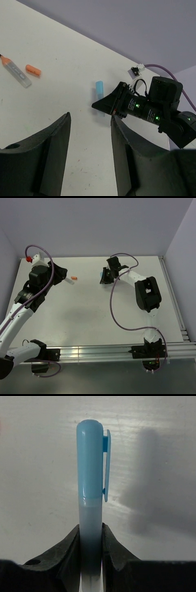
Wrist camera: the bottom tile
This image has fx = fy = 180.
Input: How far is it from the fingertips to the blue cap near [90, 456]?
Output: 7.2 centimeters
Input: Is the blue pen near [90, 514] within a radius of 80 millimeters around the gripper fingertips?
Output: yes
